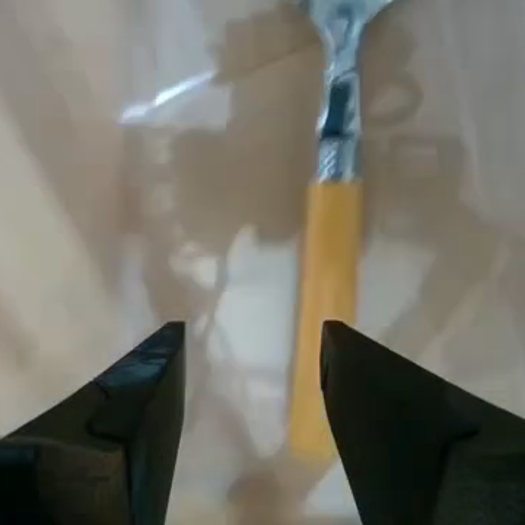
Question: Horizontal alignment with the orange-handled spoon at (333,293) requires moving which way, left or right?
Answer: Right.

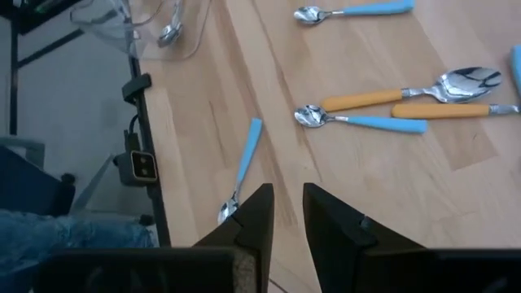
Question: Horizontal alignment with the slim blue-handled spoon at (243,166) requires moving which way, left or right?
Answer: Left.

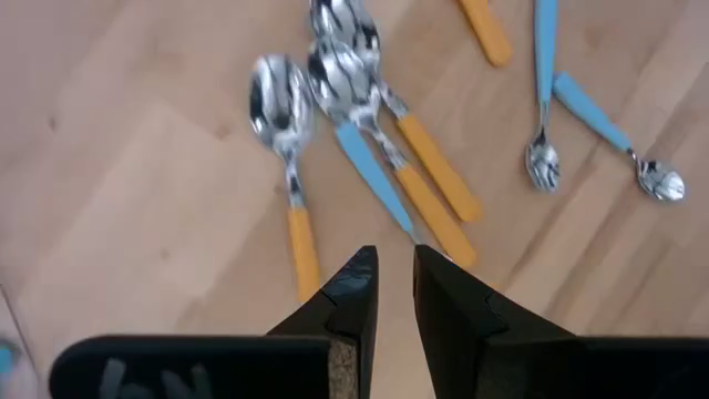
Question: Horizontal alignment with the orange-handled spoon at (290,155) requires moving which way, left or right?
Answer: Left.

